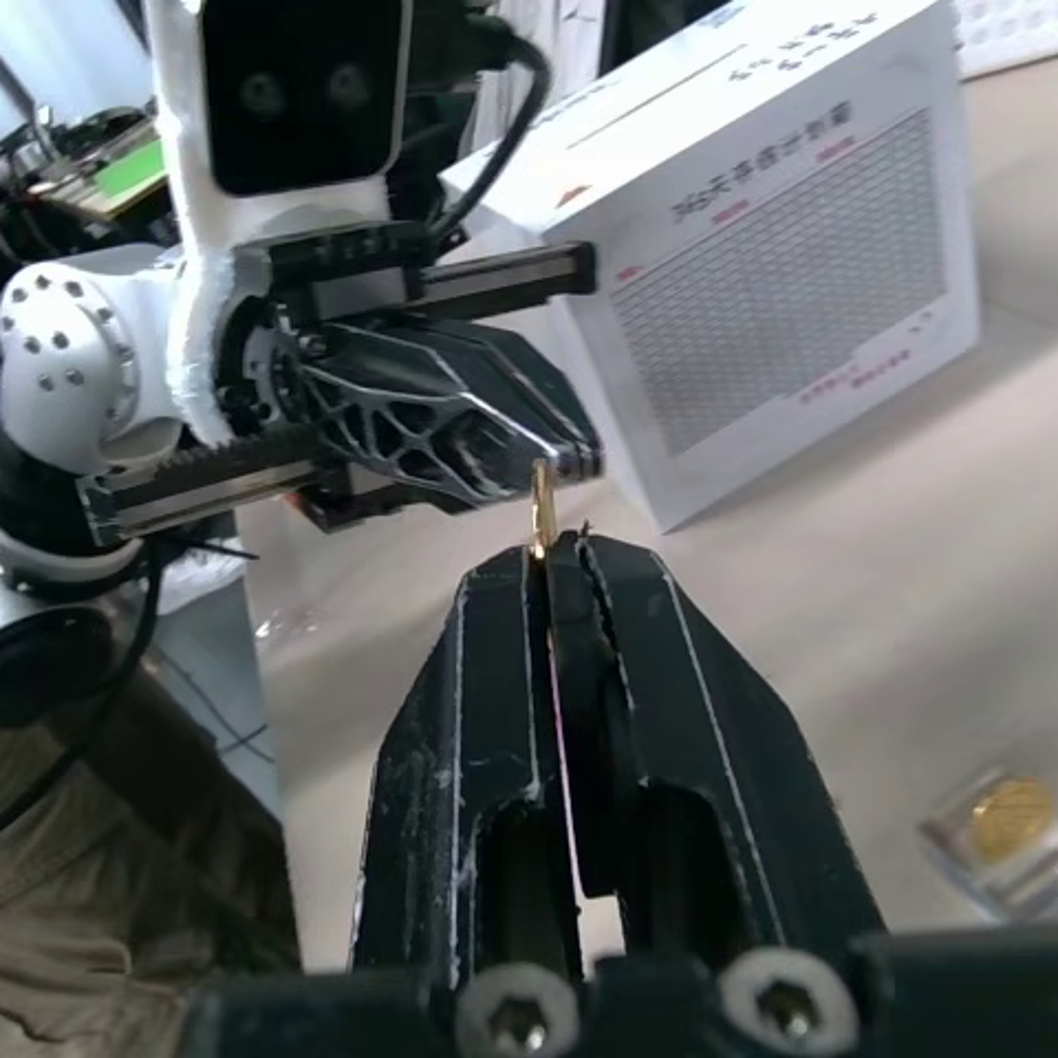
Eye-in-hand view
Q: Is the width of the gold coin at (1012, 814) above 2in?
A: No
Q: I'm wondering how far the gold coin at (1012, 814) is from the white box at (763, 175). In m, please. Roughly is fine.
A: It comes to 0.22m.
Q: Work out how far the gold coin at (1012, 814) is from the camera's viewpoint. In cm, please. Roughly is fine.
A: Approximately 25cm.
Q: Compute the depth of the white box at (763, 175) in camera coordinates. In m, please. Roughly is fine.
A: 0.30m or so.
